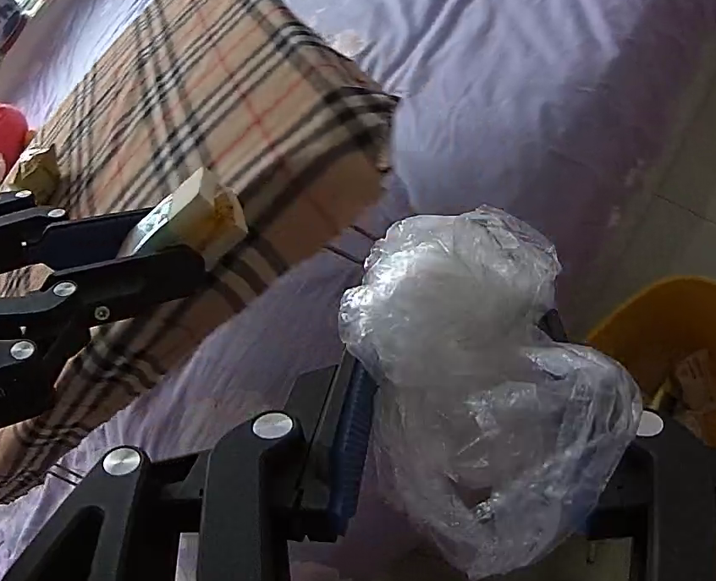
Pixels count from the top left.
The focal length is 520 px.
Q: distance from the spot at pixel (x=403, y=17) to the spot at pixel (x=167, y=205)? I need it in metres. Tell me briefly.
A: I'd say 0.561m.
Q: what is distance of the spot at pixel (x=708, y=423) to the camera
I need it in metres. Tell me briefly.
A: About 0.542m.
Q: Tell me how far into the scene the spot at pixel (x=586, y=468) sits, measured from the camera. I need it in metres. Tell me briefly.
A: Around 0.072m.
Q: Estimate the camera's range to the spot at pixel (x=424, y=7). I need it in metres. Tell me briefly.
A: I'd estimate 0.593m.
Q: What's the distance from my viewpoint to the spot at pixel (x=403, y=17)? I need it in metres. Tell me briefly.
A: That's 0.609m.
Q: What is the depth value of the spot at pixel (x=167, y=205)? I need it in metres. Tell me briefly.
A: Around 0.168m.
